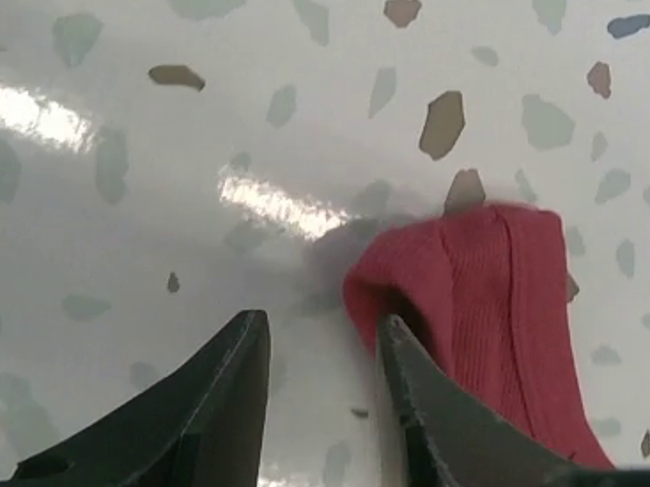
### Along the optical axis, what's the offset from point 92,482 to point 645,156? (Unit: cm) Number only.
14.7

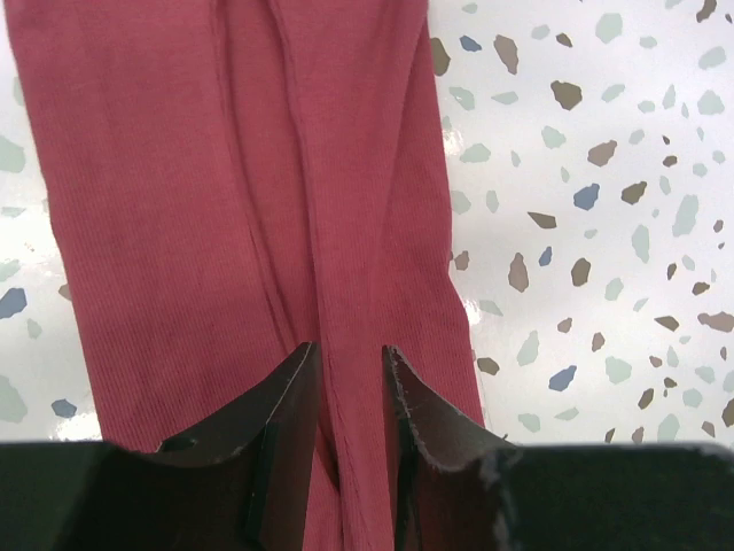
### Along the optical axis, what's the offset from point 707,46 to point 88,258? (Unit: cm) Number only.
-7.8

